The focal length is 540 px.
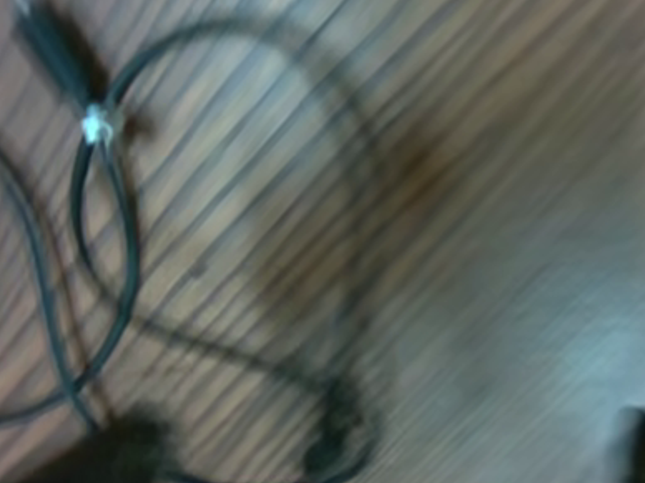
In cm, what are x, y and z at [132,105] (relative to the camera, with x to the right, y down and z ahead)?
(-5.1, -3.7, 15.6)

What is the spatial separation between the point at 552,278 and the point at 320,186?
72 millimetres

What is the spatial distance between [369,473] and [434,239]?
0.08m

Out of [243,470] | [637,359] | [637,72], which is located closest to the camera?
[637,72]

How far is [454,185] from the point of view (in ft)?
0.48

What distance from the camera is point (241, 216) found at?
0.16 meters

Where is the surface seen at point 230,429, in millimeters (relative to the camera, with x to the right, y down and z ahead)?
(-29, 60, 179)

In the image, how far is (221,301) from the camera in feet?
0.55

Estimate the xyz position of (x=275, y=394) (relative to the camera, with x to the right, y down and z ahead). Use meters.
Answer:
(-0.014, 0.048, 0.173)

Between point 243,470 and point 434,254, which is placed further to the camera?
point 243,470

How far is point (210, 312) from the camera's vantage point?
16.9 cm

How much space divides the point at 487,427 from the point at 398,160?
89 mm

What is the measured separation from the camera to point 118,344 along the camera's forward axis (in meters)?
0.18

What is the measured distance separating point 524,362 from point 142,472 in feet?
0.37

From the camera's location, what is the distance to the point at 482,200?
0.483ft

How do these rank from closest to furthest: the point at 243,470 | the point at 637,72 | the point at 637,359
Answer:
the point at 637,72, the point at 637,359, the point at 243,470

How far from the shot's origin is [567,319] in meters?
0.15

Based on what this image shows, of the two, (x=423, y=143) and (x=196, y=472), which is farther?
(x=196, y=472)

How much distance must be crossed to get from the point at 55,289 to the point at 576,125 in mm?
159

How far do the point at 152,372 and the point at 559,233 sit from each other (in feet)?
0.43

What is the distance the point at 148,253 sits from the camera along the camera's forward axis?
0.17m

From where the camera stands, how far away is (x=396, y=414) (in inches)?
6.64

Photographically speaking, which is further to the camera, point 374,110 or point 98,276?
point 98,276
